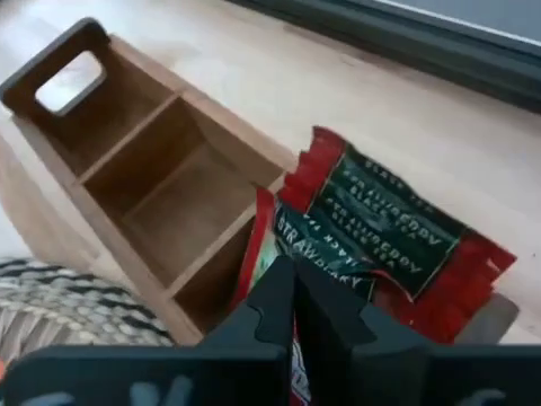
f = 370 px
How far is the wooden tray at (139, 169) from me, looking through this camera (mm)? -> ~183 mm.
The surface at (43, 245) — depth (mm)? -> ~216 mm.
Estimate the true distance between the surface at (417, 103) and the wooden tray at (139, 169). Measure in mm. -> ~150 mm.
Distance from camera to the surface at (130, 316): does it exceed 100 mm? -> Yep.
Which is farther away in this picture, the surface at (318, 200) or the surface at (417, 103)? -> The surface at (417, 103).
